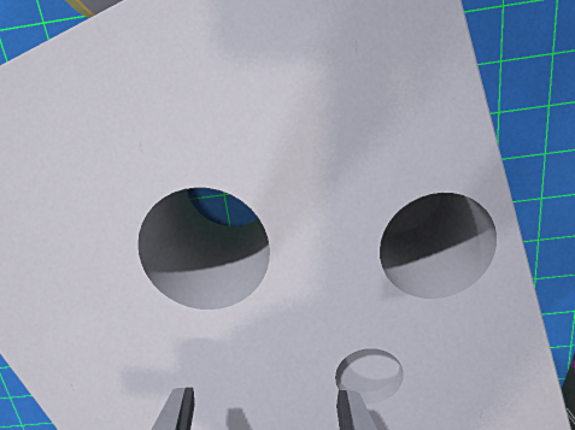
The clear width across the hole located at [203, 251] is 3.9 cm.
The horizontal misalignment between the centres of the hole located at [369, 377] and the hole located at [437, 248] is 4.9 cm.
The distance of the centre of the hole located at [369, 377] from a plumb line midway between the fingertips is 3.4 cm.
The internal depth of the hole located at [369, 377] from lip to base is 0.6 cm.
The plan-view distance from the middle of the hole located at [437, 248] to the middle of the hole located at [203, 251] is 6.8 cm.
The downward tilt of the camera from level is 71°.
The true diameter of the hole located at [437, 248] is 3.3 cm.
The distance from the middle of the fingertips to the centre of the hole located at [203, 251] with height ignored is 3.9 cm.
